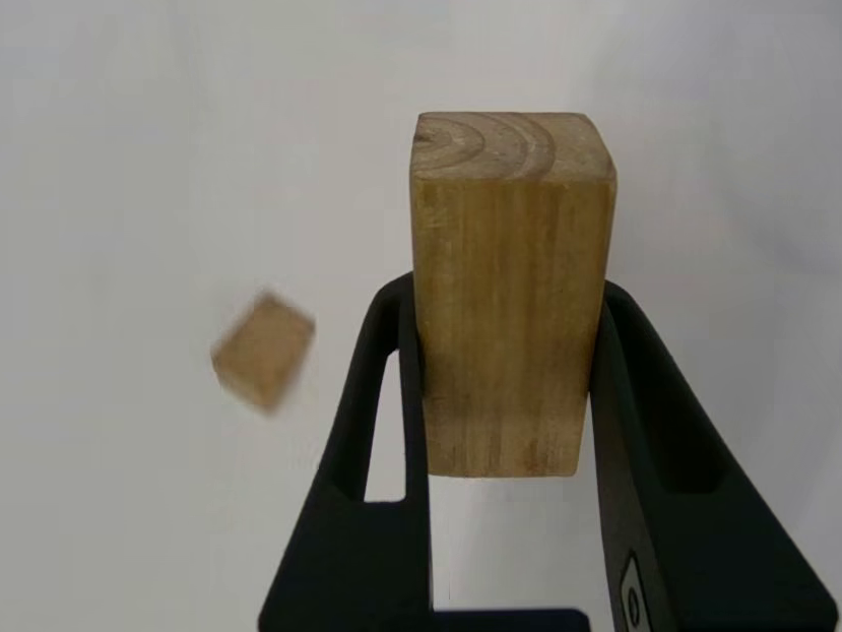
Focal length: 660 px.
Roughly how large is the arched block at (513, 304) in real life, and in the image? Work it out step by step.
Real size ~ 6.5 cm
Edge pixels: (513, 113), (513, 477)
Size in pixels = 477 - 113 = 364 px
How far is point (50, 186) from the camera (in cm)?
27.6
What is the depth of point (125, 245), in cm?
27.4
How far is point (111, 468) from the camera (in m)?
0.306
